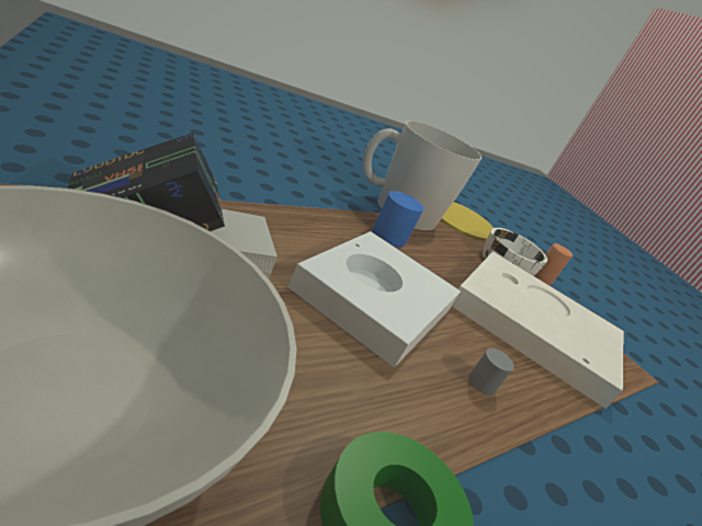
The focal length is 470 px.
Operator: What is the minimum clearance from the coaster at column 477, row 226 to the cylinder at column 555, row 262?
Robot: 6.6 centimeters
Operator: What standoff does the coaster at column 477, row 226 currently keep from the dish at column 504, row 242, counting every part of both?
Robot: 1.8 centimeters
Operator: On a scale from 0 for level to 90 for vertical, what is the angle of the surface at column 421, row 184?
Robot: 85°
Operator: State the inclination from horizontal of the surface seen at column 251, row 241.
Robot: 0°
